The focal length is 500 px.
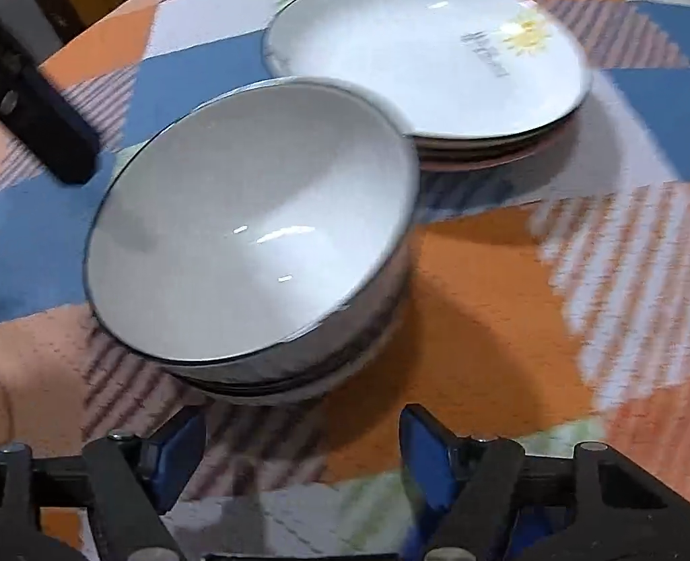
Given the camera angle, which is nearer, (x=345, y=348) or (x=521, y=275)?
(x=345, y=348)

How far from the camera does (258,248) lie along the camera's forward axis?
20.5 centimetres

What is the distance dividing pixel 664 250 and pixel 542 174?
0.09 metres

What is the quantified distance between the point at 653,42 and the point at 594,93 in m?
0.14

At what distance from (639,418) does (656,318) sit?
0.06m

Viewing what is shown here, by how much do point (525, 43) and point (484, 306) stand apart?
20.3 cm

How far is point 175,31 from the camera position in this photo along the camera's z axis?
1.368ft

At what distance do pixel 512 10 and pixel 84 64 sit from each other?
385 millimetres

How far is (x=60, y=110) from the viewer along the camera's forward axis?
0.14 m

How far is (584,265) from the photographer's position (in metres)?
0.25

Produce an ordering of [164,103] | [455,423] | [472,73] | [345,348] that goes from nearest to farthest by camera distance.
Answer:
[345,348]
[455,423]
[472,73]
[164,103]

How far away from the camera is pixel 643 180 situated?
28.2 centimetres

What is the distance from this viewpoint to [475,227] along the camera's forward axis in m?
0.27

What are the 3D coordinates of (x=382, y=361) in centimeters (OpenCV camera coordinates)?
(1.8, 3.8, 23.2)

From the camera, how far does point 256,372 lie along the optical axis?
0.14 m

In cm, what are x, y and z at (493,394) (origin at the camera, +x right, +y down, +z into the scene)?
(6.9, 5.1, 22.0)

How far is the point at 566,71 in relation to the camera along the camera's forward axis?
0.912 feet

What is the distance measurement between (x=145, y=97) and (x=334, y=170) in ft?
0.82

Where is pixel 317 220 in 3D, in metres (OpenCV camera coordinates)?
(-0.011, -0.024, 0.202)

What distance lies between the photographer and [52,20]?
0.56 meters

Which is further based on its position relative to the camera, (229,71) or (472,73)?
(229,71)

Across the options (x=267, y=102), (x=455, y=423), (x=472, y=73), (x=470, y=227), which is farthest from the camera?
(x=472, y=73)

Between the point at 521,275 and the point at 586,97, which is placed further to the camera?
the point at 586,97
